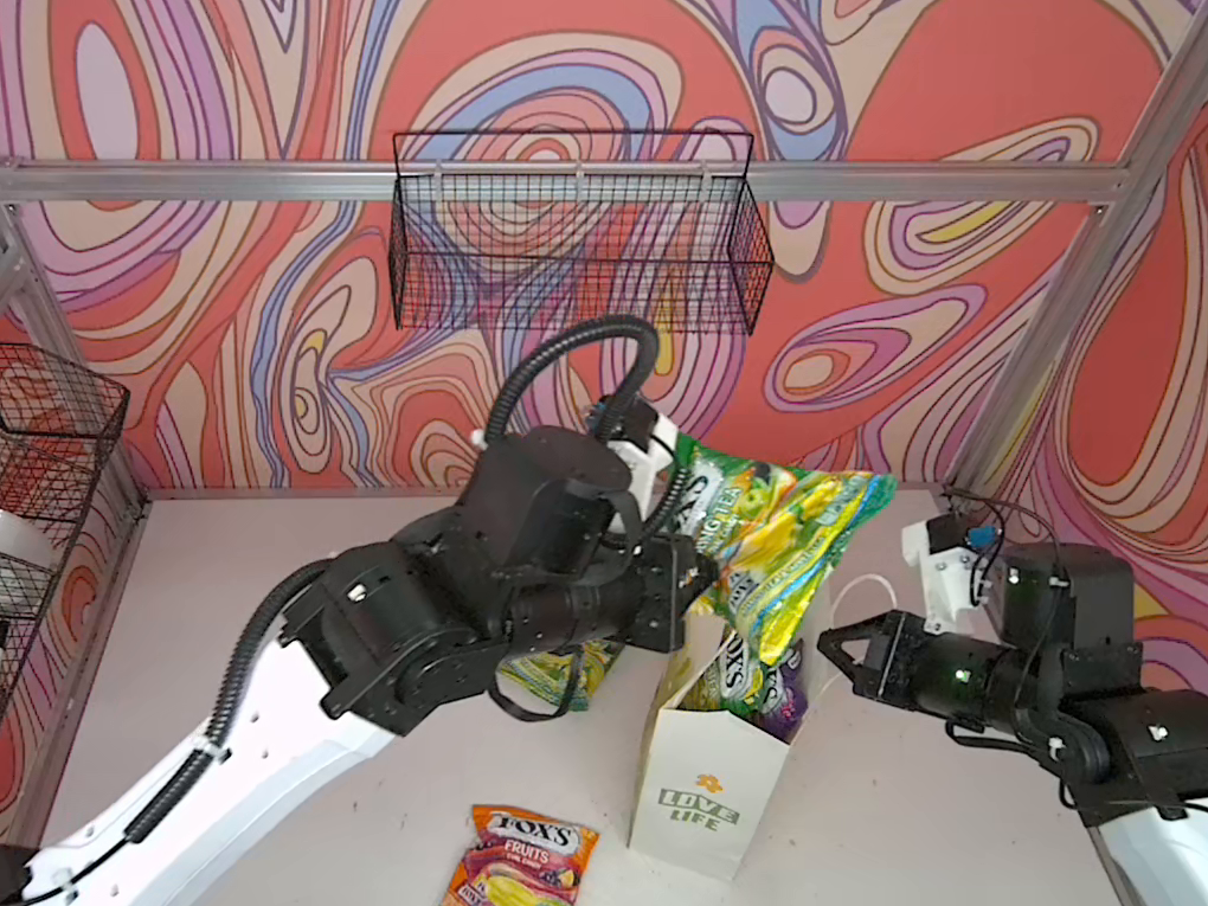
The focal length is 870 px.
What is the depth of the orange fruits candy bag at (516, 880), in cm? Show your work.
True size ≈ 12.6 cm
Edge pixels: (455, 863), (578, 898)
Apparent size = √((578 − 455)² + (898 − 863)²) = 128 px
Distance = focal length × true size ÷ apparent size = 870 × 12.6 ÷ 128 = 85.6 cm
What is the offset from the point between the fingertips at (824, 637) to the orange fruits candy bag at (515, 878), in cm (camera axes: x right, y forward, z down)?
-25.3, 13.4, 24.4
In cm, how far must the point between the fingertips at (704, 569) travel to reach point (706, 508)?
4.4
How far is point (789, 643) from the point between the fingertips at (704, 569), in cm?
9.0
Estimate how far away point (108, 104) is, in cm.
87.4
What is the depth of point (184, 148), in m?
0.92
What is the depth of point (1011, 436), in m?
1.17
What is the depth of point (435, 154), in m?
0.92
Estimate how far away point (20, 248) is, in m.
0.95
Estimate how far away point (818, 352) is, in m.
1.12
